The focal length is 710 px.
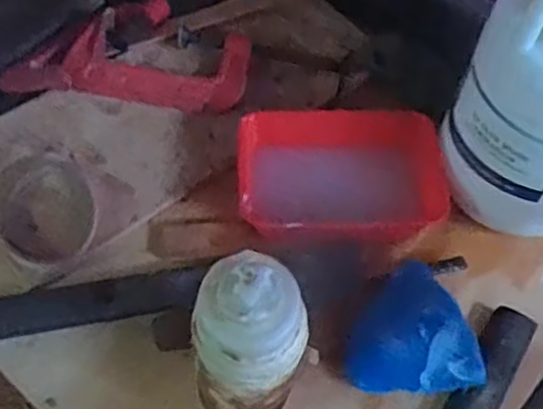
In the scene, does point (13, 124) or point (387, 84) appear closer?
point (13, 124)

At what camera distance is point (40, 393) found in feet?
1.72

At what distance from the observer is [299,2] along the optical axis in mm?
743

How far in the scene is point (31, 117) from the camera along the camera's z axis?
64.3 cm

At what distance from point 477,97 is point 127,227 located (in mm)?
303

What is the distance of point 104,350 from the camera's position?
53.6 cm

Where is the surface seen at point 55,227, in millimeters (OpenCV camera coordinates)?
(-178, 19, 588)

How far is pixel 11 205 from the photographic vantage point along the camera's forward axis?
600 mm

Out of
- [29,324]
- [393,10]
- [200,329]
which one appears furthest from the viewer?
[393,10]

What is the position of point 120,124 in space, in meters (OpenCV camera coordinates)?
(-0.138, -0.073, 0.652)

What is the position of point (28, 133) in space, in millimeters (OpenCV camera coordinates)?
(-216, -63, 634)

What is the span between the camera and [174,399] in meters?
0.52

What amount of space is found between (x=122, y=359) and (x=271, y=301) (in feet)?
0.65

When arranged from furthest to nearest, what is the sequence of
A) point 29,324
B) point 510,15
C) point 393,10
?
point 393,10 → point 29,324 → point 510,15

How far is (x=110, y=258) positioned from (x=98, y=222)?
32mm

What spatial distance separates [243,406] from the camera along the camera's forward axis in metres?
0.45

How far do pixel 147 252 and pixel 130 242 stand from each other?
0.02 metres

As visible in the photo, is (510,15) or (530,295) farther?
(530,295)

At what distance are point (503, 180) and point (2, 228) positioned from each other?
406 mm

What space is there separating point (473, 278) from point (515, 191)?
0.09 m

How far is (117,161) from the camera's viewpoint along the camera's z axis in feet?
2.05

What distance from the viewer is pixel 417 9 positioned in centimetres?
67.4

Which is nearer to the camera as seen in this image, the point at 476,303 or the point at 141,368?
the point at 141,368
